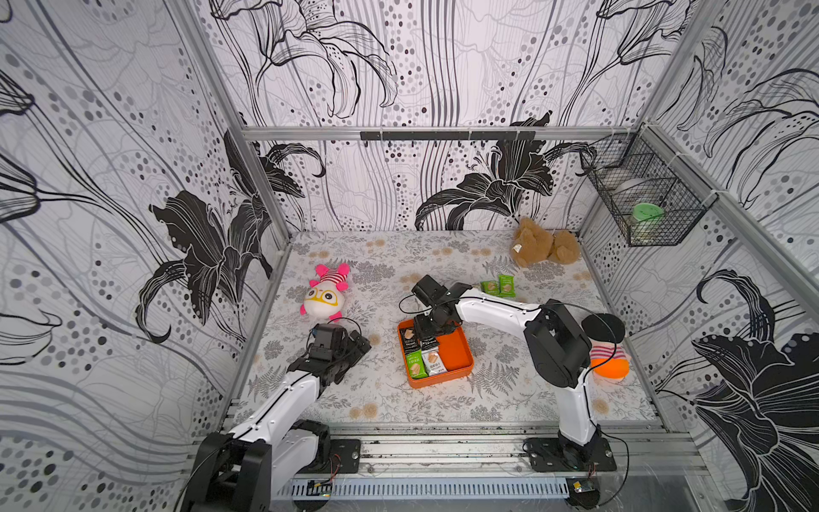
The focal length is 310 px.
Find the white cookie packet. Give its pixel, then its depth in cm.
(435, 365), 87.1 cm
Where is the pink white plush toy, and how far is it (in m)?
(324, 297), 0.960 m
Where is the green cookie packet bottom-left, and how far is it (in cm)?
(416, 365), 87.0 cm
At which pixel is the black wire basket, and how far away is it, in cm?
(654, 201), 83.1 cm
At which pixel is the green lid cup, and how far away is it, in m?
(645, 219), 0.730 m
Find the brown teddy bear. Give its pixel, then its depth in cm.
(533, 245), 106.9 cm
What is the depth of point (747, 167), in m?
0.65
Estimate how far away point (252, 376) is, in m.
0.89
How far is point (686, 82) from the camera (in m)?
0.80
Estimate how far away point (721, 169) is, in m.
0.70
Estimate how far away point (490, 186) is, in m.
1.12
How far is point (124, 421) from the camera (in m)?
0.60
